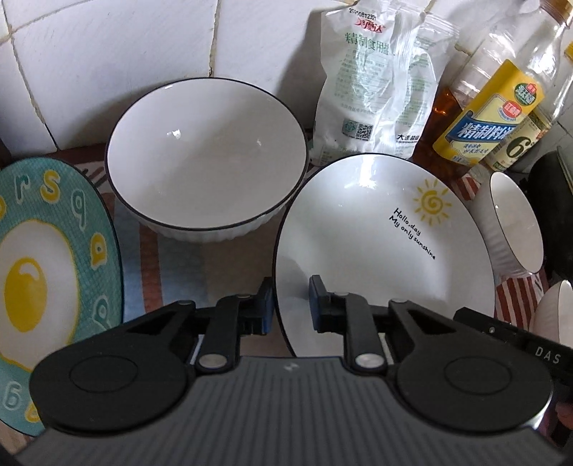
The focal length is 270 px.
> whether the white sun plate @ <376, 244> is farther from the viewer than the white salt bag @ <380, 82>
Yes.
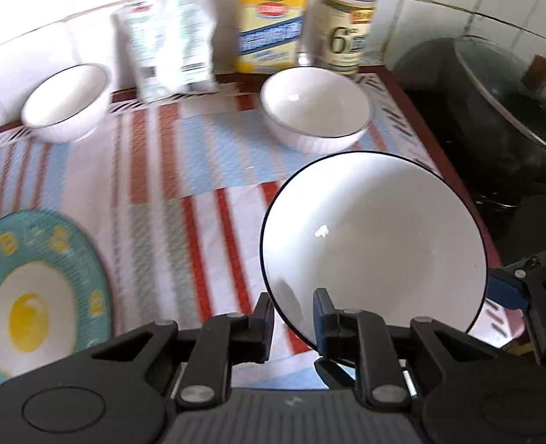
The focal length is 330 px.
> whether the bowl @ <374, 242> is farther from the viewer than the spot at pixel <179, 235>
No.
